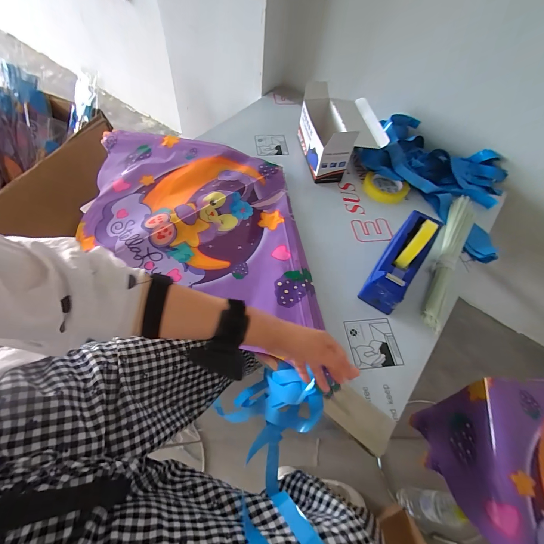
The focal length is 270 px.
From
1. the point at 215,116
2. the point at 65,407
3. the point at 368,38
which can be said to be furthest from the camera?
the point at 215,116

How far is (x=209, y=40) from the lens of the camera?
1078 millimetres

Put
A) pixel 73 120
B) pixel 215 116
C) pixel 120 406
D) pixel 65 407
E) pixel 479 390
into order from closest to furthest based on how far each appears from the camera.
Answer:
pixel 65 407 < pixel 120 406 < pixel 479 390 < pixel 73 120 < pixel 215 116

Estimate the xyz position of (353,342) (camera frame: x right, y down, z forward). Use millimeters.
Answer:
(154, 136, 528)

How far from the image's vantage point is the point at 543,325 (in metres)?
1.056

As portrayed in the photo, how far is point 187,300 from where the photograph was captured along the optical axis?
322mm

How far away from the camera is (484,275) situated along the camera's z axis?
108.7cm

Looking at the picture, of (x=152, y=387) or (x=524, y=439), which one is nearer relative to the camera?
(x=152, y=387)

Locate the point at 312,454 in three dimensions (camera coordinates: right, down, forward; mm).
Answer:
(116, 538, 798)

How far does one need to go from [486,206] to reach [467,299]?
542mm

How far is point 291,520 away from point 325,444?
582mm

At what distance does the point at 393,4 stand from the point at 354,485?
119.4cm

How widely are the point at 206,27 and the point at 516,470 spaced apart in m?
1.488

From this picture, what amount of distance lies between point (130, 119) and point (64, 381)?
1779mm

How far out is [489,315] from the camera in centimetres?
114.7

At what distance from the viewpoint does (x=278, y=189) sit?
0.709 metres

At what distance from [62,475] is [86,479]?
0.029 meters

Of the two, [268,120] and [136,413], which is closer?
[136,413]

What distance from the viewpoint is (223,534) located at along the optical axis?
1.097 ft

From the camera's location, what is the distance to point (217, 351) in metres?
0.335

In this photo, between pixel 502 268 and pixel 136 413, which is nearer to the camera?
pixel 136 413

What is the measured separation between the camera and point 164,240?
60.2 centimetres

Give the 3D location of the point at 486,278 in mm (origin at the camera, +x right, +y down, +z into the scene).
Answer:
(817, 29, 1087)
